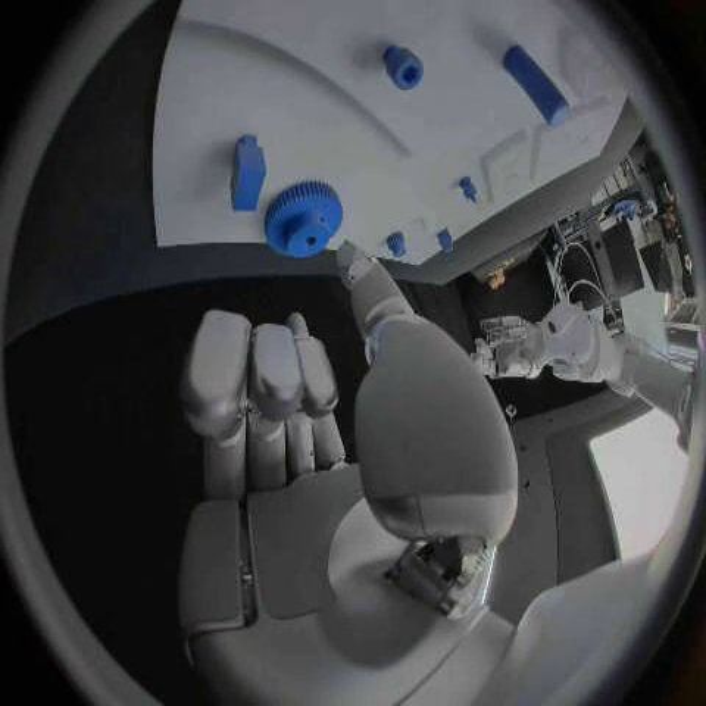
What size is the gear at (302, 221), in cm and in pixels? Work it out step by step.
True size ~ 4.7 cm
Endpoints: (302, 183), (302, 258)
Size in the image = 258 - 183 = 75 px
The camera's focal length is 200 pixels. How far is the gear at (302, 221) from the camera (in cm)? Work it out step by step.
Depth = focal length * true size / size in the image = 200 * 4.7 / 75 = 12.5 cm
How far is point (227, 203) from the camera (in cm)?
10.0
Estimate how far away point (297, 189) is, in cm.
11.2
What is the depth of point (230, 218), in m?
0.112
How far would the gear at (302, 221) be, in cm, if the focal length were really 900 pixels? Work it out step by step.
Depth = focal length * true size / size in the image = 900 * 4.7 / 75 = 56.4 cm
